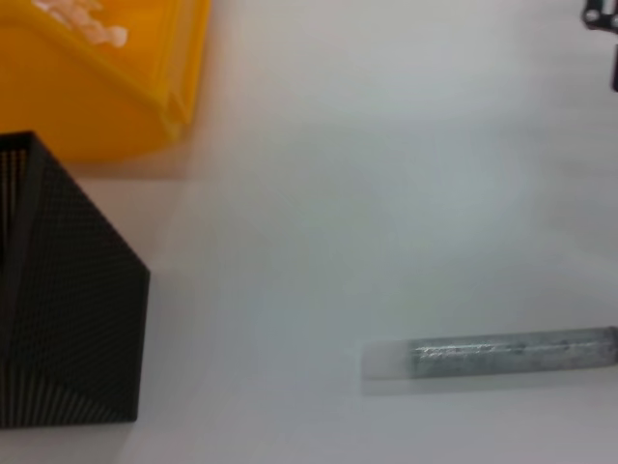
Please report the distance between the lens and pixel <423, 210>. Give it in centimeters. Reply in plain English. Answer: From the viewpoint of this photo, pixel <423, 210> is 28.1 centimeters away.
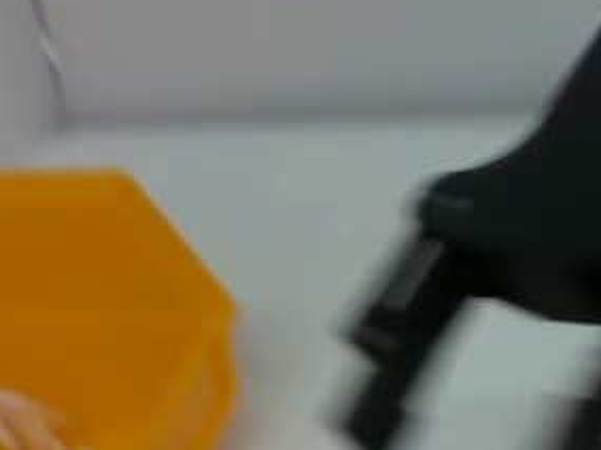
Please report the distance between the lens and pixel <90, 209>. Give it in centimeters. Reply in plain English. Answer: From the viewpoint of this photo, pixel <90, 209> is 46.9 centimeters away.
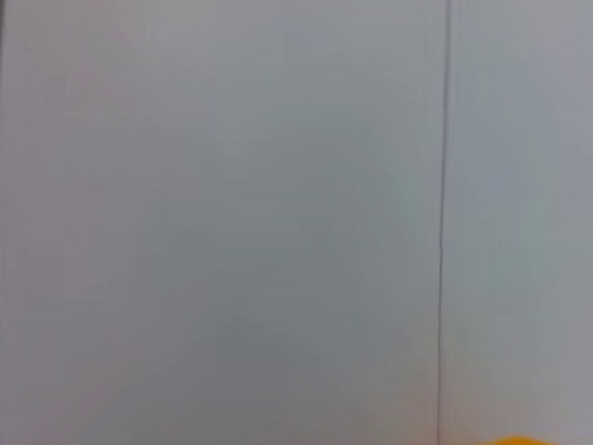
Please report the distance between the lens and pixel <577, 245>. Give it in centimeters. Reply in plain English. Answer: From the viewpoint of this photo, pixel <577, 245> is 77.2 centimeters away.
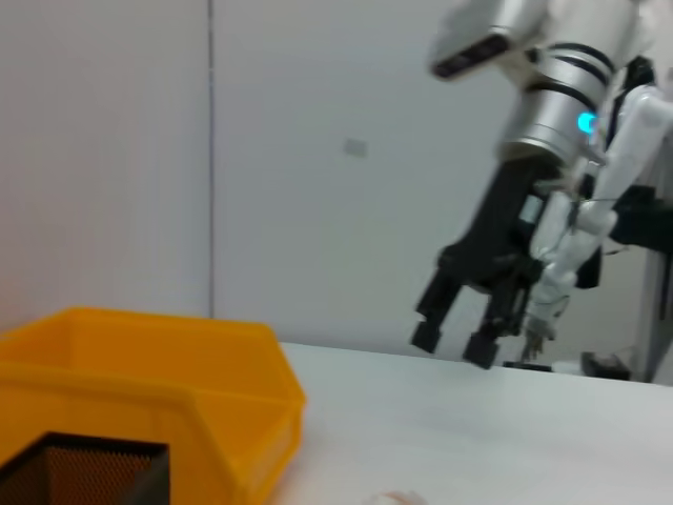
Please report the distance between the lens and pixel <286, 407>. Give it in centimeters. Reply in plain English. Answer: From the viewpoint of this photo, pixel <286, 407> is 49.7 centimeters away.
